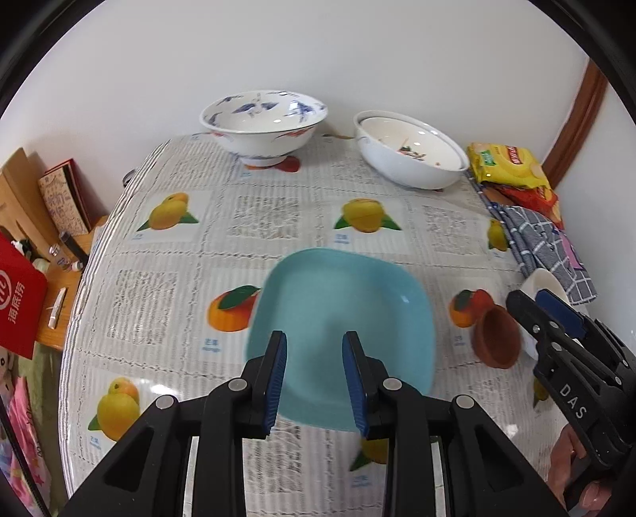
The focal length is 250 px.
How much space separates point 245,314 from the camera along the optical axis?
0.212 metres

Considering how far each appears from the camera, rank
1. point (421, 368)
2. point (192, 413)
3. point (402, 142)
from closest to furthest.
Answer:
point (192, 413)
point (421, 368)
point (402, 142)

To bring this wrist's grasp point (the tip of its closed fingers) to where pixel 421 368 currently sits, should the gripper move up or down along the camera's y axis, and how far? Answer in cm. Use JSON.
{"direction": "down", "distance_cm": 3.7}

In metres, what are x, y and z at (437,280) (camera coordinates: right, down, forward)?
(0.140, 0.004, 0.255)

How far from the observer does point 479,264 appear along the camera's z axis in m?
0.278

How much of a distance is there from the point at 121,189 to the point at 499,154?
2.797 feet

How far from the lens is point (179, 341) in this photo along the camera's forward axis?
0.622 ft

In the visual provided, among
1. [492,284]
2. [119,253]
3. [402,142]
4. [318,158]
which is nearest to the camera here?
[119,253]

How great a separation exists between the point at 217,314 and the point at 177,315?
40 mm

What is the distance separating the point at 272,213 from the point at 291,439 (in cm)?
23.4

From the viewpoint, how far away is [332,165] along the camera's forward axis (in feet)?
1.132

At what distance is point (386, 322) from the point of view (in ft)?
0.690

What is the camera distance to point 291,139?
26.9 cm

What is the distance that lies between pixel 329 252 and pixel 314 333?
69 millimetres

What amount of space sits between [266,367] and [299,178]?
0.933ft

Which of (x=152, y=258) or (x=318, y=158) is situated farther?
(x=318, y=158)

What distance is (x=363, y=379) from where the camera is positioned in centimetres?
7.9

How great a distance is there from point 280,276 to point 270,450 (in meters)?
0.144

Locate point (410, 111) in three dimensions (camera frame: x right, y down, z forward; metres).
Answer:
(0.189, -0.323, 0.370)

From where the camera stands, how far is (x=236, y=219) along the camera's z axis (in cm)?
26.6

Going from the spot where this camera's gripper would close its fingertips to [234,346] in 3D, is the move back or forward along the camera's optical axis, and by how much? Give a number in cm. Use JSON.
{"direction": "forward", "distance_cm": 6.5}

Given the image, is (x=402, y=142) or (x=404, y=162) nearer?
(x=404, y=162)

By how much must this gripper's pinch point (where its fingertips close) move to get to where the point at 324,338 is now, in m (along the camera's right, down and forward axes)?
(0.009, 0.016, 0.069)

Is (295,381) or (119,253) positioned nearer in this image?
(295,381)

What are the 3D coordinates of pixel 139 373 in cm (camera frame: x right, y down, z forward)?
(-15.8, 8.7, 16.7)

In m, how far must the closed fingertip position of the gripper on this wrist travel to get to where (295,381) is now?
0.067

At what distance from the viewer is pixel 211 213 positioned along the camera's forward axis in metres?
0.268
